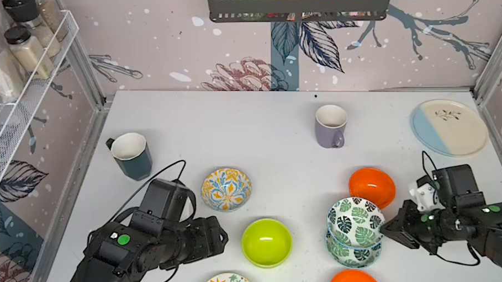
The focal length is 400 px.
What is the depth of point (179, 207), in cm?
61.5
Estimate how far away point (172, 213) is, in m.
0.607
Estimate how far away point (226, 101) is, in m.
1.252
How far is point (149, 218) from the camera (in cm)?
58.4
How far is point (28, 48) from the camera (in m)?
0.771
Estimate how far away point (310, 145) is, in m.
1.135
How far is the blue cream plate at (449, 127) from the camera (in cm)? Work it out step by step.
Edges: (423, 101), (475, 153)
Physical size ≈ 20.9 cm
Apparent size = √((475 − 423)² + (153 − 101)²) = 74 px
Distance = focal length × physical size / apparent size = 400 × 20.9 / 74 = 113.0 cm
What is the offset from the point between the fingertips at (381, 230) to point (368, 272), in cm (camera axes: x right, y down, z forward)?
-2.2, 9.6, 2.3
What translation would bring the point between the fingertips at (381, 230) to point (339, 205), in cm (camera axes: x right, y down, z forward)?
-8.0, -4.6, 4.4
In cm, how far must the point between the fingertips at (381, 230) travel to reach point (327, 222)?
11.4
